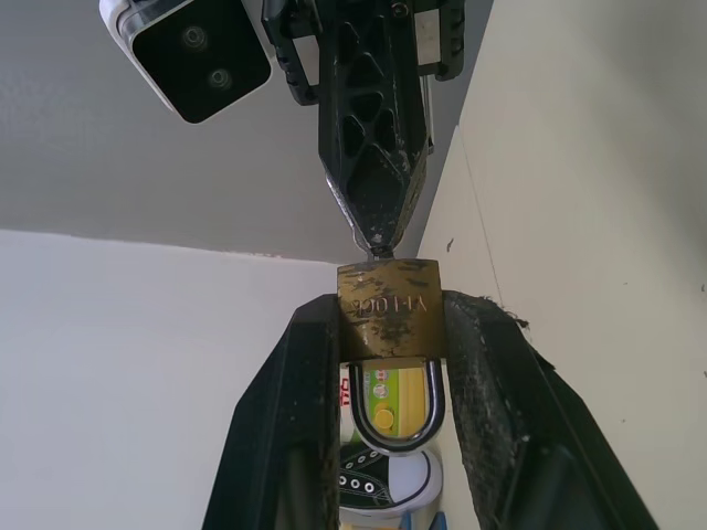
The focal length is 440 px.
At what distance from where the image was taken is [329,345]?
3.02 inches

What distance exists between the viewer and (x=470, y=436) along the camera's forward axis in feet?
0.257

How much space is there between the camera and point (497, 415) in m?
0.065

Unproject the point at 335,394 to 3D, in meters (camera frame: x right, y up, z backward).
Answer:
(-0.003, -0.020, -0.067)

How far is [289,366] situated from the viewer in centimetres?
7.1

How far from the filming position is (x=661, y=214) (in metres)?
0.198

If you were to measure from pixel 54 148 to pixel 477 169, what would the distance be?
61.5 cm

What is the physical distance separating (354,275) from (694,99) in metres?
0.185

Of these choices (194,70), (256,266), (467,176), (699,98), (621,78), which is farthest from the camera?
(256,266)

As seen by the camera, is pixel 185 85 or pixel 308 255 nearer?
pixel 185 85

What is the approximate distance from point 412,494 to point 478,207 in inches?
12.58

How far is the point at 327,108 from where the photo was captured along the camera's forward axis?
116mm

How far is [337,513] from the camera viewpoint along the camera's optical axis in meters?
0.065

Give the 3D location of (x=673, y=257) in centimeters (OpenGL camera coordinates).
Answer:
(14.0, 0.4, -18.8)

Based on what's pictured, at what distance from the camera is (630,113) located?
0.224m

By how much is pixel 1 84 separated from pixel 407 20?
0.681 meters

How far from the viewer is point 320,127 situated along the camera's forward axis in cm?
11.8

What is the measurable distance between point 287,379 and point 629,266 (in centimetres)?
21.0

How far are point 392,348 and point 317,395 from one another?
0.086ft

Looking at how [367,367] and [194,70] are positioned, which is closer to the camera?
[367,367]

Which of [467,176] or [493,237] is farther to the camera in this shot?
[467,176]

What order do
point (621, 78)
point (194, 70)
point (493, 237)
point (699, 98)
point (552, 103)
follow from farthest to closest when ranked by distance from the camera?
point (493, 237)
point (552, 103)
point (621, 78)
point (699, 98)
point (194, 70)

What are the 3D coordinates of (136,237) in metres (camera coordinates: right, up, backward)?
(-0.404, 0.055, -0.804)
